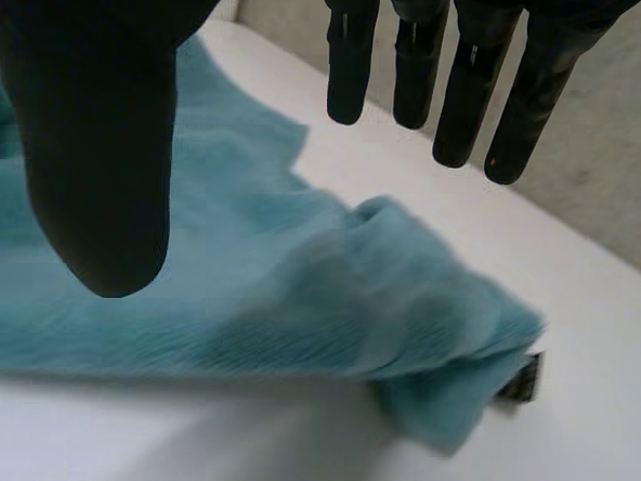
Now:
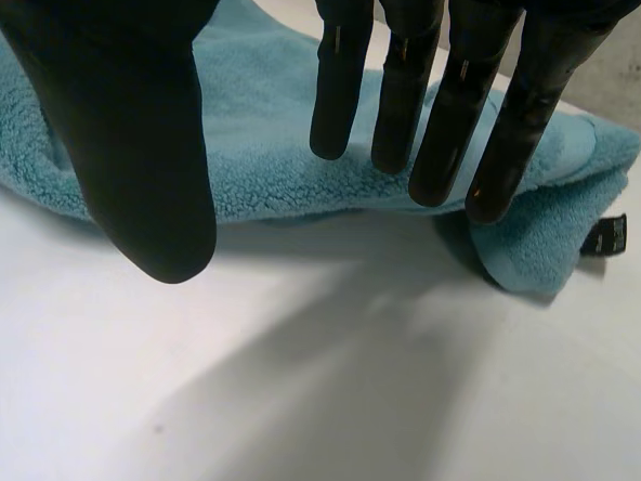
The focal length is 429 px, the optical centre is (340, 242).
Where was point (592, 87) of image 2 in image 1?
[542, 183]
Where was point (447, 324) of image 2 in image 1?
out of view
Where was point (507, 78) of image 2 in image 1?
[466, 163]
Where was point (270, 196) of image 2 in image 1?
[173, 349]
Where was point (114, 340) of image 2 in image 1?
out of view
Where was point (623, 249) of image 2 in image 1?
[535, 395]
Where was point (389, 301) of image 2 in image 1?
[291, 451]
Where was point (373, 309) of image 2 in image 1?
[272, 461]
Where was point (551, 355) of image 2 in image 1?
out of view
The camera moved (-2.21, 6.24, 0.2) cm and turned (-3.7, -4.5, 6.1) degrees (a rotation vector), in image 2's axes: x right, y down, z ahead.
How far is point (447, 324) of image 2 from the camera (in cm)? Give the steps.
Same point in image 1: out of view, so can't triangulate
Estimated depth ≈ 21.7 cm
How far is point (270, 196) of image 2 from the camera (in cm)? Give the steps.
Same point in image 1: (173, 349)
Lens distortion: small
Corrected for the turn = (173, 349) rotated by (3.7, 4.5, -6.1) degrees = (223, 332)
Disparity in y = 332 − 196 = 136 px
Pixels from centre = 332 − 242 = 90 px
Depth = (focal length × move down − pixels from centre × move ahead) / disparity = (429 × 6.24 − 90 × 0.2) / 136 = (2676.96 − 18) / 136 = 2658.96 / 136 = 19.6 cm
